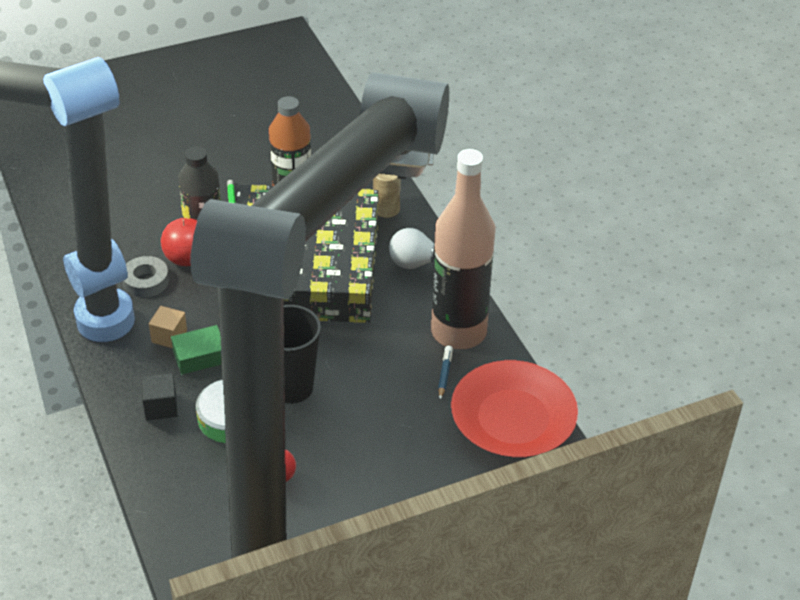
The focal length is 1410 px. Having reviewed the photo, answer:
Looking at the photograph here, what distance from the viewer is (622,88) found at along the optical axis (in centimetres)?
367.6

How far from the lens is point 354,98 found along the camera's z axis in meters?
2.29

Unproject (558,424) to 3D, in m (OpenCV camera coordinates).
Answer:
(0.202, 0.158, 1.791)

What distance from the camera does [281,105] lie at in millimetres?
2013

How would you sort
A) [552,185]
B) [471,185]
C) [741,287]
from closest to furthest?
[471,185] < [741,287] < [552,185]

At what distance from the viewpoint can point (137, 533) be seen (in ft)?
5.49

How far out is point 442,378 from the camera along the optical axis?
72.63 inches

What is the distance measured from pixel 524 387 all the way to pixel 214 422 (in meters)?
0.41

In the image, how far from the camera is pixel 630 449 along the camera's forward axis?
1389 millimetres

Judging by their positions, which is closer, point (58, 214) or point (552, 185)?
point (58, 214)

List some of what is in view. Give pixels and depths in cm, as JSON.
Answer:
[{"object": "bottle", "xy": [288, 139], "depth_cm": 203.0}, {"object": "pencil", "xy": [445, 370], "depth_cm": 185.5}]

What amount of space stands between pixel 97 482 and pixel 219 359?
984 millimetres

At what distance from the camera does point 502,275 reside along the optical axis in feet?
10.40

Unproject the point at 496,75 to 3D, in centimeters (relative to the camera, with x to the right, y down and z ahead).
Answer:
(25.4, -59.1, 370.8)

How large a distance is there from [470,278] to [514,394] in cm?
16.5

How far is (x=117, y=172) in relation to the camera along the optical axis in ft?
7.04

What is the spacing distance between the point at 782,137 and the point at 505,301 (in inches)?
37.07

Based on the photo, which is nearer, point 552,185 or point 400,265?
point 400,265
